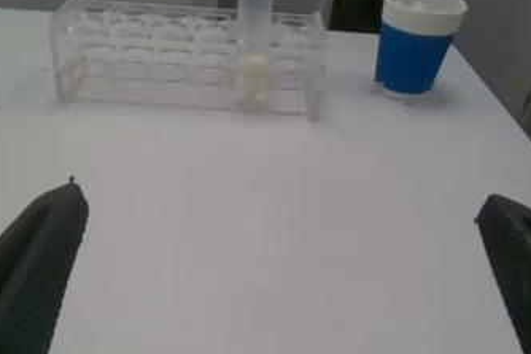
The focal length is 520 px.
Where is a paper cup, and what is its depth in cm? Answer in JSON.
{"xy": [422, 23], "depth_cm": 46.4}
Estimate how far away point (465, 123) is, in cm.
48.7
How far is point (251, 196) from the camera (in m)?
0.380
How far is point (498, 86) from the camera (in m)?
1.569
